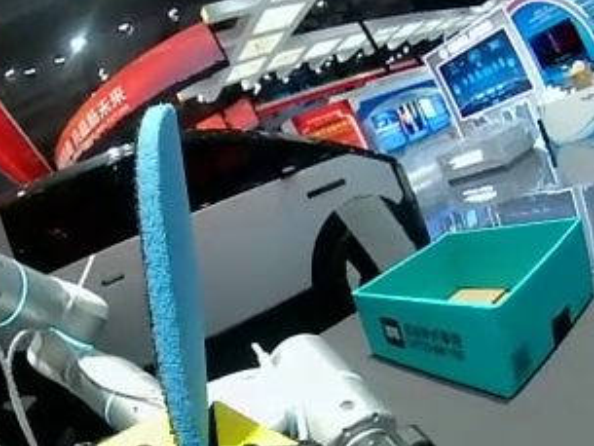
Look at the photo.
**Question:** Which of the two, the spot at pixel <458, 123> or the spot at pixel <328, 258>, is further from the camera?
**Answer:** the spot at pixel <458, 123>

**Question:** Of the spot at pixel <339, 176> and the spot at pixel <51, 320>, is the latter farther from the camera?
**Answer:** no

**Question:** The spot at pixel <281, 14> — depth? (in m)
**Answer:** 7.16 m

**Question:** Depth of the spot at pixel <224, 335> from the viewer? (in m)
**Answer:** 2.66 m

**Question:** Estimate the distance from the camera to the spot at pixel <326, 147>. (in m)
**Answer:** 3.06 m

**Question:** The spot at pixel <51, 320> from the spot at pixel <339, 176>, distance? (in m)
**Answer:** 2.68 m

